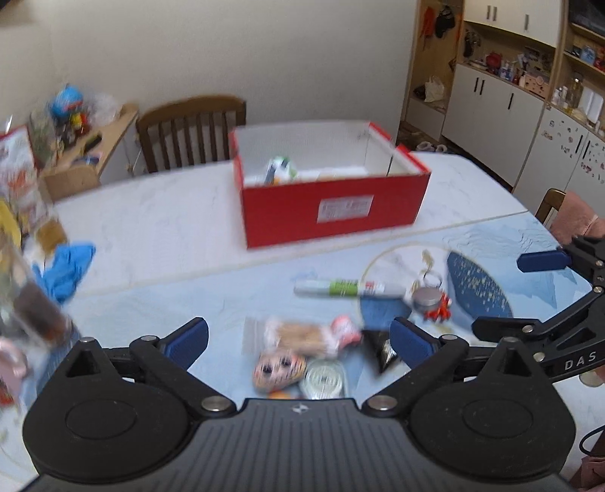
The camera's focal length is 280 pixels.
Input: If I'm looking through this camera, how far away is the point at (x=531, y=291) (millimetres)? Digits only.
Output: 363
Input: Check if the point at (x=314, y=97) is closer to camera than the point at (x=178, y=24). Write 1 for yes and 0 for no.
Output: 0
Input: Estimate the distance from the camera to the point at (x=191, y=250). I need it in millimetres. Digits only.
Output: 406
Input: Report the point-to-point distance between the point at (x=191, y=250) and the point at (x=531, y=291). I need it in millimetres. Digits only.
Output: 570
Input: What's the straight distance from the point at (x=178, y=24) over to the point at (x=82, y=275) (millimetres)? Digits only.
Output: 1013
